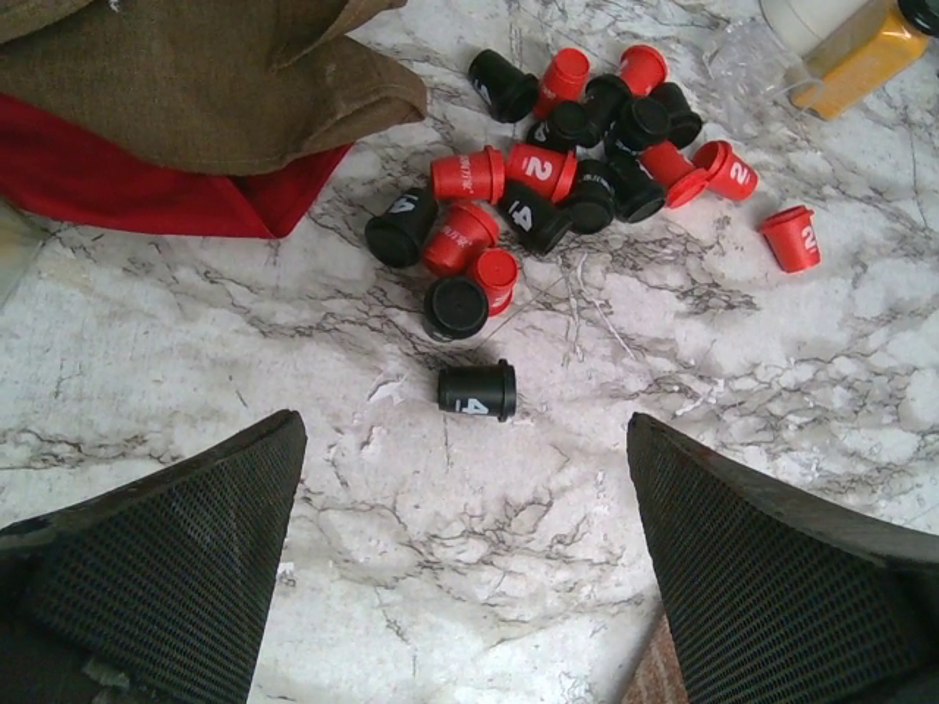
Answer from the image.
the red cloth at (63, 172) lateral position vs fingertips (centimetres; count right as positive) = -20
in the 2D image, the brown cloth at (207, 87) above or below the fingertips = above
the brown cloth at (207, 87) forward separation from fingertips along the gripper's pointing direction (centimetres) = 22
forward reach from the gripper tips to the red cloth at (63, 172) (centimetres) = 17
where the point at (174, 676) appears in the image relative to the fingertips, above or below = below
